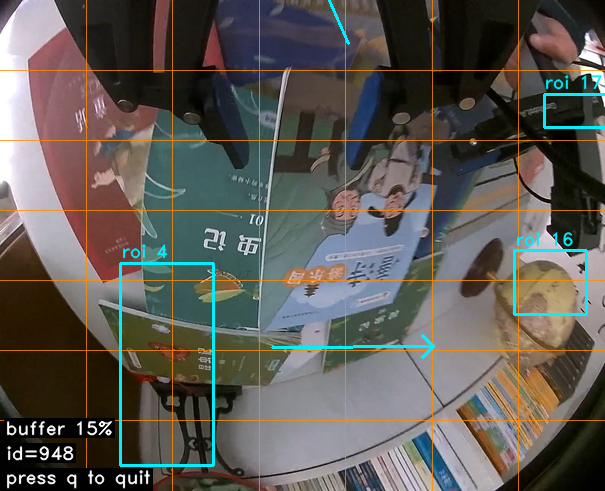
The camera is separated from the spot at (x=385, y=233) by 19.8cm.
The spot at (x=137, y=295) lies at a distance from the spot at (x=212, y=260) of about 11.1cm.
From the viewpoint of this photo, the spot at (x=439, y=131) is 17.2cm away.
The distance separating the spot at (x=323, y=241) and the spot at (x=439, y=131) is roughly 14.6cm.
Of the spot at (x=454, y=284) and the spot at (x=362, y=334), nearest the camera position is the spot at (x=362, y=334).
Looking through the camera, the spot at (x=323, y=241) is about 17.5cm away.
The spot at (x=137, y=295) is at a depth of 18.8cm.
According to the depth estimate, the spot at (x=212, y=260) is 16.7cm from the camera.
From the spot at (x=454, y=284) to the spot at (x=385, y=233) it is 27.6cm.
